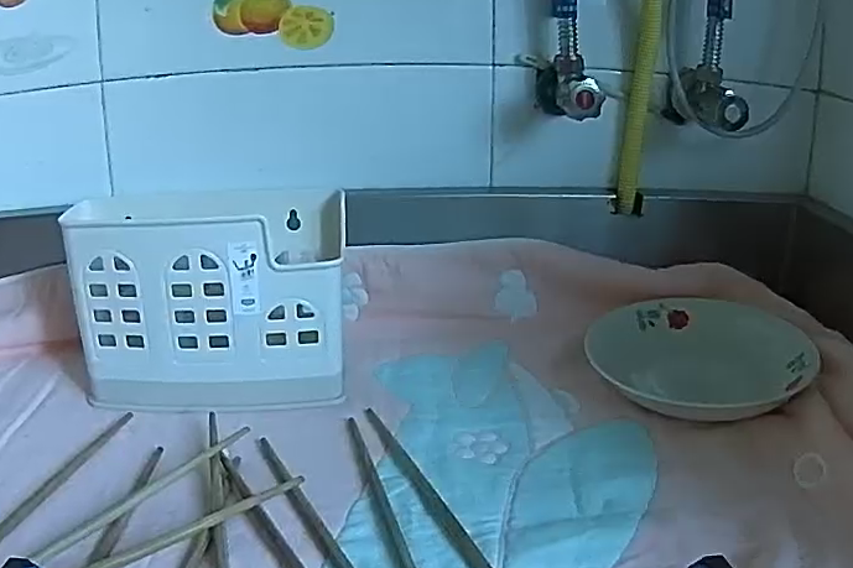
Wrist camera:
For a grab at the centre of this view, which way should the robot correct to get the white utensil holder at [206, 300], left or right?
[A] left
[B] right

A

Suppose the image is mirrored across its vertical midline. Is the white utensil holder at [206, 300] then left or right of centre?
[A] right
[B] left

A

